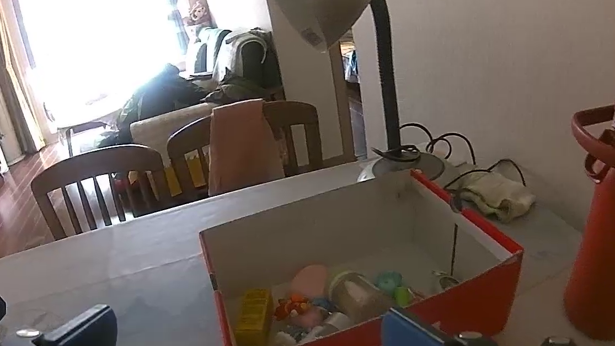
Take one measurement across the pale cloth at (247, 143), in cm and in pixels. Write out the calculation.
Actual size ≈ 19.1 cm
Edge pixels: (210, 152), (274, 137)
Size in pixels = √((274 − 210)² + (152 − 137)²) = 66 px
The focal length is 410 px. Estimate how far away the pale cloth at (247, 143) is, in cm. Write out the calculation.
Depth = focal length × actual size ÷ size in pixels = 410 × 19.1 ÷ 66 = 118.7 cm
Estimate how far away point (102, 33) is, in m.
4.30
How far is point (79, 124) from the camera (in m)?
3.31
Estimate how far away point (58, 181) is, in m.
1.15
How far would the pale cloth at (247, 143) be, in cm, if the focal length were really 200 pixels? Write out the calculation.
Depth = focal length × actual size ÷ size in pixels = 200 × 19.1 ÷ 66 = 57.9 cm
